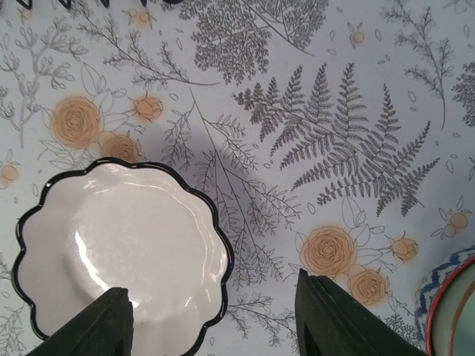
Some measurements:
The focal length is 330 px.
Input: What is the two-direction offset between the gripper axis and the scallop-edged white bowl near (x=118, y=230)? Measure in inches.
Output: left: 2.8 in, down: 2.5 in
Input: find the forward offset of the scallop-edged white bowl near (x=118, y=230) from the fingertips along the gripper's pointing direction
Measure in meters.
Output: 0.137 m
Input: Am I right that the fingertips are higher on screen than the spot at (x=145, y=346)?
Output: yes
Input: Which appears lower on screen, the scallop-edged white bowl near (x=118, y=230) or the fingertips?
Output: the fingertips
